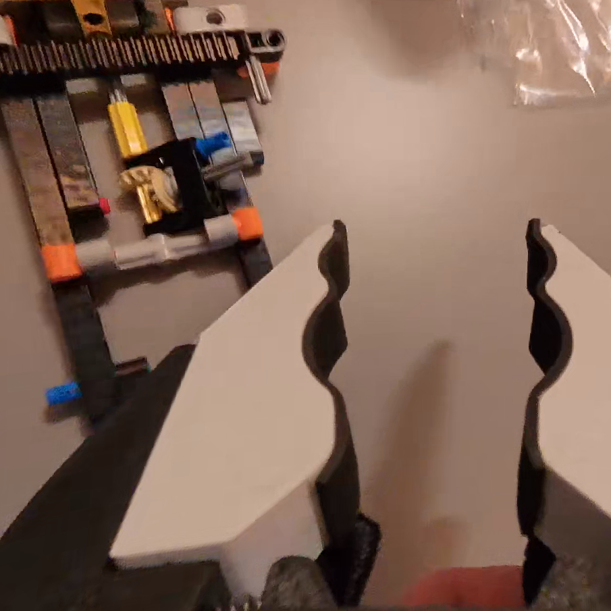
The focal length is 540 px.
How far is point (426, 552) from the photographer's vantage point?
6.86 inches

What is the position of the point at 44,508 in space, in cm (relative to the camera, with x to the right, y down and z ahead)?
(-2.9, 2.4, 7.7)

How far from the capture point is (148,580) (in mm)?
66

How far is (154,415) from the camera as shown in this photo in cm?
8.6

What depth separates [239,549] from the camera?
0.067 m

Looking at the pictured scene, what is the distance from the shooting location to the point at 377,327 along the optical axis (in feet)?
0.603

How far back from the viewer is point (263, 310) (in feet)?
0.341

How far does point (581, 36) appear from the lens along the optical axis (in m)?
0.210

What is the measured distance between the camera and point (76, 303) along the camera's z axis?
0.167 metres

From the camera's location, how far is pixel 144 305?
17.9cm
